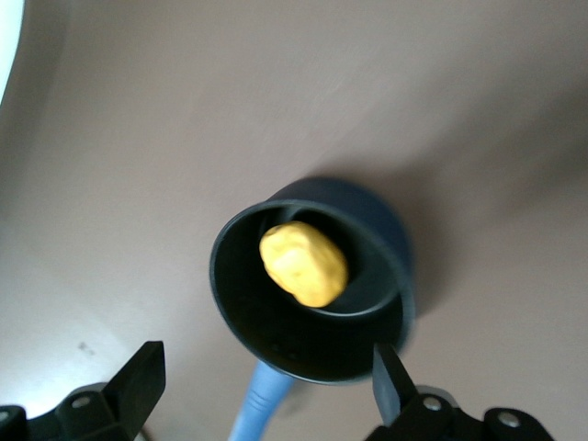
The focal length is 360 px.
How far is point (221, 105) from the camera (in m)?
0.336
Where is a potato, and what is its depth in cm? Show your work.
Location: (303, 263)
Edges: (270, 229), (338, 296)
Size in pixels = sqrt((338 - 270)^2 + (296 - 229)^2) = 95 px
Physical size ≈ 8.5 cm
Distance = focal length * physical size / size in pixels = 360 * 8.5 / 95 = 32.2 cm
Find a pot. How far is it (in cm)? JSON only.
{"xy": [363, 335], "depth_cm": 33.6}
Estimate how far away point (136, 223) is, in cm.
44.1
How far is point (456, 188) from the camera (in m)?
0.287
